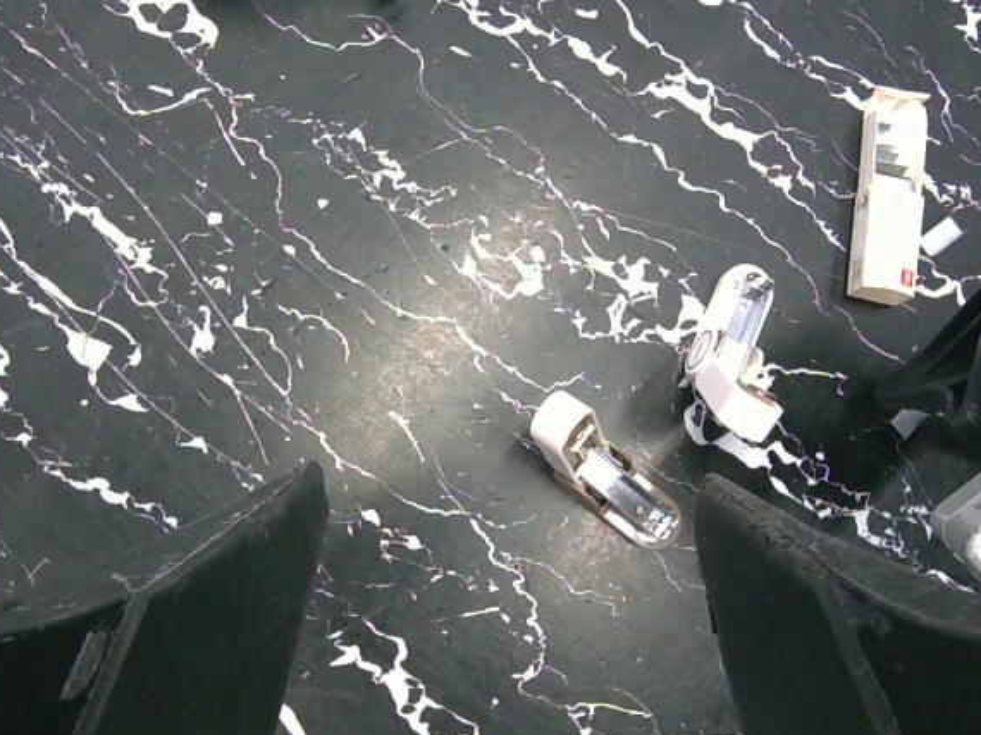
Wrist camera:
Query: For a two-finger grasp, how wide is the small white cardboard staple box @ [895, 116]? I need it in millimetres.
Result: Approx. 32 millimetres
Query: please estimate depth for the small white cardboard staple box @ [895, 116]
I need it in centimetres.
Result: Approx. 35.3 centimetres
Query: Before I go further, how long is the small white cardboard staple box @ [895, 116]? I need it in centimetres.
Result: Approx. 11.2 centimetres
